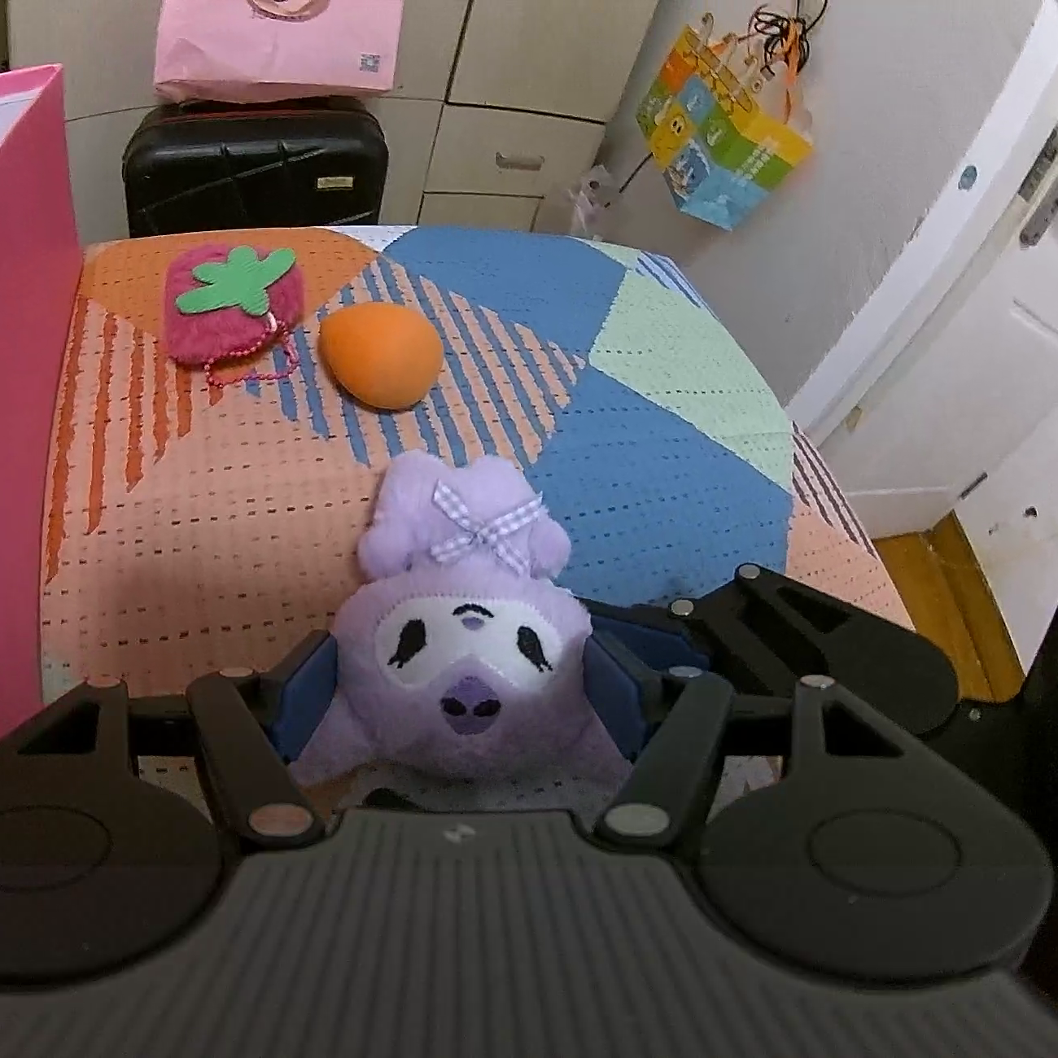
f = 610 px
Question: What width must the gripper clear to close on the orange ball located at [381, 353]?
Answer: about 1.9 in

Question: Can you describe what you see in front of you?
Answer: I see a soft toy at my gripper on a colorful patterned cloth, with a few small items behind it and cabinets, bags and a door in the background.

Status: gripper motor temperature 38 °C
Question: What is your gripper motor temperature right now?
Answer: My gripper motor temperature is 38 °C.

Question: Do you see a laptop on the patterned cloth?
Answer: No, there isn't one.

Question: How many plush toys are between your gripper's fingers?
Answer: There is one plush toy between my gripper's fingers.

